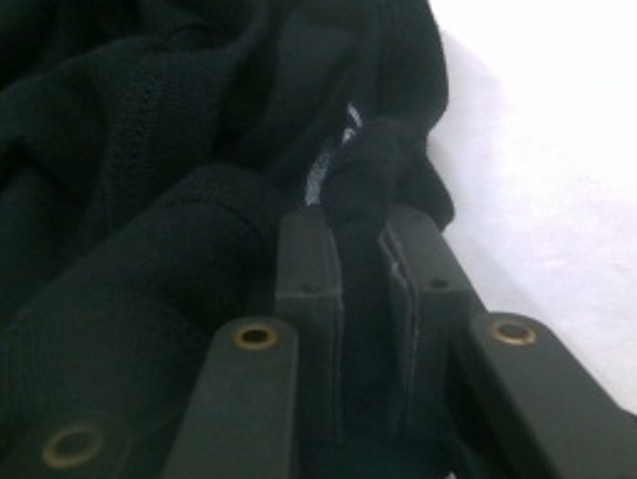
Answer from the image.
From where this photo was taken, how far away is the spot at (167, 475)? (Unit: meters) About 0.052 meters.
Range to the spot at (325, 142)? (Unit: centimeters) About 14.0 centimeters.
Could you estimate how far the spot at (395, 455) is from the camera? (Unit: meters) About 0.089 meters.
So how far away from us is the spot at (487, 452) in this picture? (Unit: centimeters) About 6.5 centimeters.
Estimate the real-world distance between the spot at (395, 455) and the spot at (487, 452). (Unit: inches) About 1.1 inches.
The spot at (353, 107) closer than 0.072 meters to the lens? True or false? False.
